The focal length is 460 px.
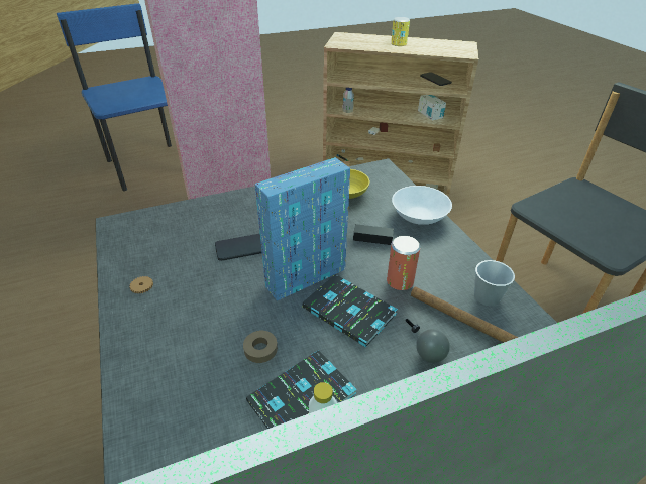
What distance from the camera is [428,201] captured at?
1359 millimetres

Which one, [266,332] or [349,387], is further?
[266,332]

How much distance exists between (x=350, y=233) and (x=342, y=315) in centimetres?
31.3

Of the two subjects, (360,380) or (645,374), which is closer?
(645,374)

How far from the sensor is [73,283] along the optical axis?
2.026m

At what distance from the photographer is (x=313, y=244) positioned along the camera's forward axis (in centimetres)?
103.0

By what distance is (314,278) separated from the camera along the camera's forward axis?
43.32 inches

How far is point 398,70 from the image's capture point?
2.305m

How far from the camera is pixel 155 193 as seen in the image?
8.485 feet

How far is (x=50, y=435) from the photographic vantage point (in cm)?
149.1

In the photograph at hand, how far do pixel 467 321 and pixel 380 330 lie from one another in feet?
0.634

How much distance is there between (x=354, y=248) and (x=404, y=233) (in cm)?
15.5

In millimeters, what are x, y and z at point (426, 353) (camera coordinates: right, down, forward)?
(205, 221, 904)

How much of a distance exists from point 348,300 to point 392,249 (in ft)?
0.505

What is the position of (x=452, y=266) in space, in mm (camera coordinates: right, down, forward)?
(330, 63, 1163)

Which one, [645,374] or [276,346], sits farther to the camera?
[276,346]

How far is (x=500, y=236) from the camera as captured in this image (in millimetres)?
2304
